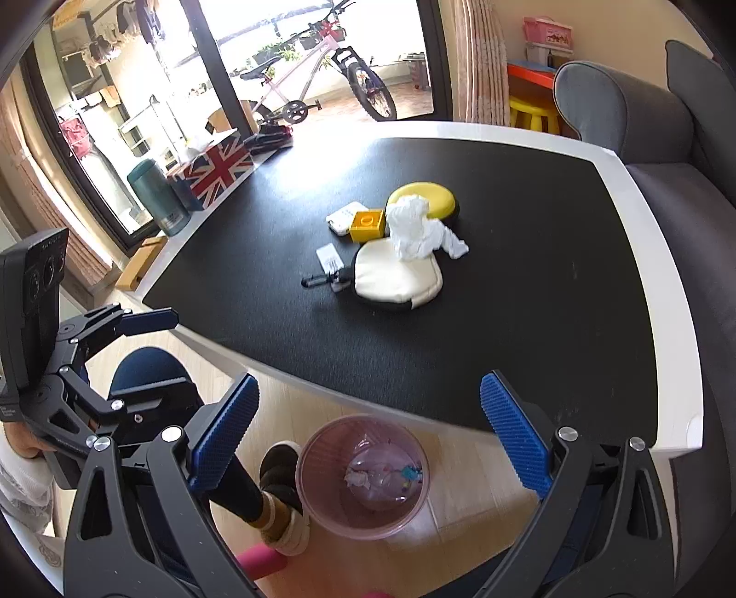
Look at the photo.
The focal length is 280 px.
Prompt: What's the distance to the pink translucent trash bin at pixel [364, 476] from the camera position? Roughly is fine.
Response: 20 inches

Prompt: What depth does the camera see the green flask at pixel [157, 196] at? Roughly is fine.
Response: 15 inches

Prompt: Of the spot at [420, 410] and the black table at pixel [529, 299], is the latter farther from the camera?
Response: yep

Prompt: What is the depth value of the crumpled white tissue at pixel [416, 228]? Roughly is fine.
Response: 9 inches

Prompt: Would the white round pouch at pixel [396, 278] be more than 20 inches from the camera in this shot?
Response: nope

